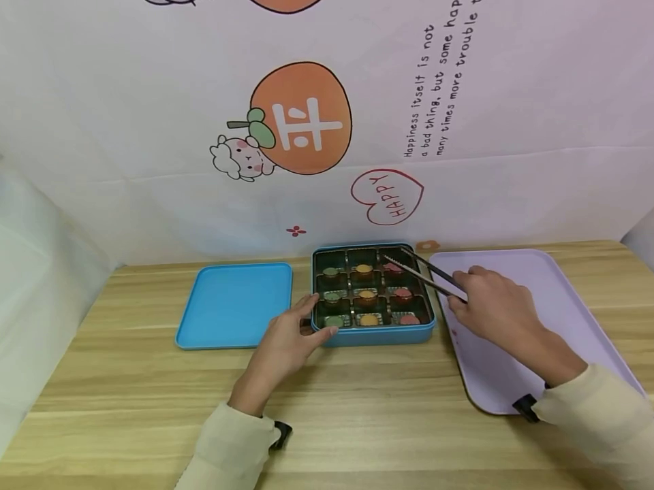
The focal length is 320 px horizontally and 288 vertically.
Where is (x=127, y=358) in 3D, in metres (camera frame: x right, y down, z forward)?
(-0.317, 0.202, 0.508)

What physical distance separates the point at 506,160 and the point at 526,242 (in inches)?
9.78

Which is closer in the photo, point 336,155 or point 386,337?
point 336,155

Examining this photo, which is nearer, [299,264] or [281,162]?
[281,162]

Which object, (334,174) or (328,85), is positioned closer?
(328,85)

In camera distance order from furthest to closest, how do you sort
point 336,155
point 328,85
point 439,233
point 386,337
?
point 439,233 > point 386,337 > point 336,155 > point 328,85

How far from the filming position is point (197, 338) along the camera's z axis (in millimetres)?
514

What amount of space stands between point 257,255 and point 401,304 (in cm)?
29.4

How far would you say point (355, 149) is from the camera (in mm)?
434

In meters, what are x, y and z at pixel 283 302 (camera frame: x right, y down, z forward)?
(-0.075, 0.111, 0.559)

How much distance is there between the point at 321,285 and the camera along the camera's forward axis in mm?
573

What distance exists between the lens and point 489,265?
1.805 feet

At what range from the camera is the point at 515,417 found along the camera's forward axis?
42.3 centimetres

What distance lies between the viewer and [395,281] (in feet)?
1.859

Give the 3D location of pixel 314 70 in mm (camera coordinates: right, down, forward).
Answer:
(-14, -210, 349)

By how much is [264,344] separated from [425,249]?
385 mm

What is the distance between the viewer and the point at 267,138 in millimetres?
415

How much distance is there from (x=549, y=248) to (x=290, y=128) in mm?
550

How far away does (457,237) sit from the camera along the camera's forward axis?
61.7cm

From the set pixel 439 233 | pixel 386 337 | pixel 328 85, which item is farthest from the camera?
pixel 439 233

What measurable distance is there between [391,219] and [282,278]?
0.748 feet

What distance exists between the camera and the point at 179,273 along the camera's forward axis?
0.631m

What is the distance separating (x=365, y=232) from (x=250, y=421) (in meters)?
0.377
